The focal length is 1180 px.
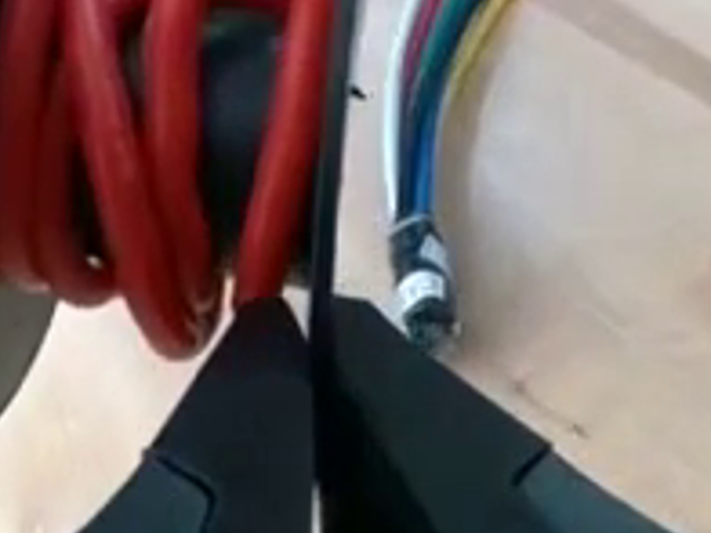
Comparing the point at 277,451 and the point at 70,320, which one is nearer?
the point at 277,451

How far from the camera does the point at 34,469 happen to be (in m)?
0.360

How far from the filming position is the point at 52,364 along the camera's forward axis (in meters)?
0.386

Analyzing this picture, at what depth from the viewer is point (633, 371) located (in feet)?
0.874

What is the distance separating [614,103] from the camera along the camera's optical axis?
1.027 ft

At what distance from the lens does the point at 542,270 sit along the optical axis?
0.296 metres

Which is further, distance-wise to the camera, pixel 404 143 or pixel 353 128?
pixel 353 128

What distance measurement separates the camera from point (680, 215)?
0.283 meters

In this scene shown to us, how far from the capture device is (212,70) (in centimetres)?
11.6

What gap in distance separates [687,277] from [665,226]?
0.051ft

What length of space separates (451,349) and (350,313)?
0.196 m

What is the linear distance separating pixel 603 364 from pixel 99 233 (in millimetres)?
174

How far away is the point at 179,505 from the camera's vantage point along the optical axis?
6.9 centimetres

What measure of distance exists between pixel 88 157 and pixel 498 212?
21.3 centimetres

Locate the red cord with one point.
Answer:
(143,99)

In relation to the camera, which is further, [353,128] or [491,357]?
[353,128]

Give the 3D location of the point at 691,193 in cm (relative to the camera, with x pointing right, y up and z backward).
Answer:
(7.6, 1.8, -28.4)

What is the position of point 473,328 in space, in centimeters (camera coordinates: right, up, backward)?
(2.7, -1.4, -29.7)
